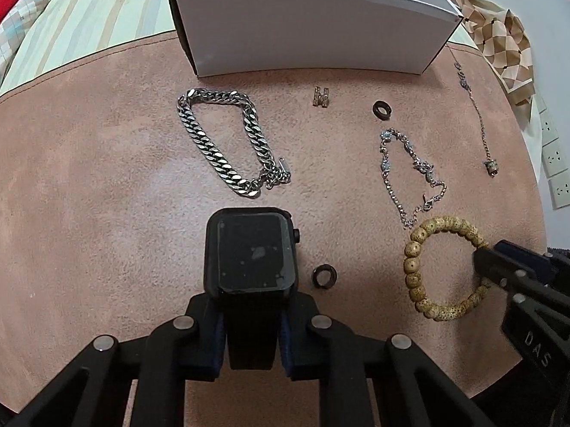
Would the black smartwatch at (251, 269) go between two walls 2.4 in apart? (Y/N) Y
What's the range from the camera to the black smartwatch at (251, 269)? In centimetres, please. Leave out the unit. 8.9
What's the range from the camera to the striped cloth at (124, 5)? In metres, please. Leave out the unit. 0.196
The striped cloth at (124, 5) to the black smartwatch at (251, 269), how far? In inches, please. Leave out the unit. 11.3
